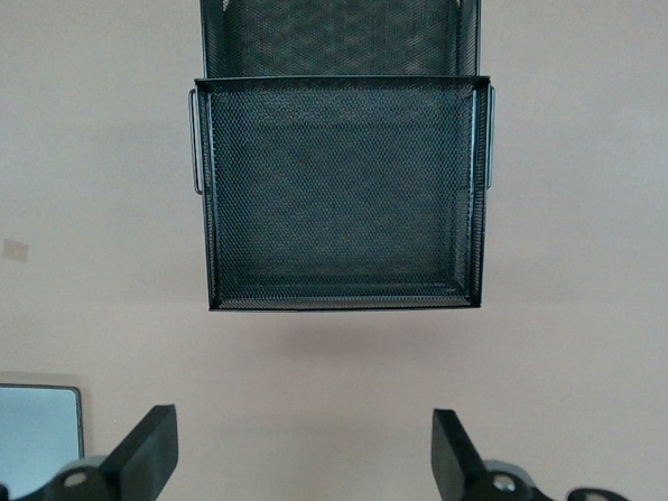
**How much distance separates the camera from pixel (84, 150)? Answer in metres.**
Estimated at 0.520 m.

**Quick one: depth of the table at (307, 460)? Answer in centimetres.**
Its depth is about 57.4 cm.

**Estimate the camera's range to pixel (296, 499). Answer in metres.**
0.581 m from the camera.

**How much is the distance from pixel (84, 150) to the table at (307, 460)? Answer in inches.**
19.0 in

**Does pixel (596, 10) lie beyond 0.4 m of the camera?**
Yes.

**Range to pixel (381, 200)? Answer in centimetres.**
Approximately 52.1 cm.

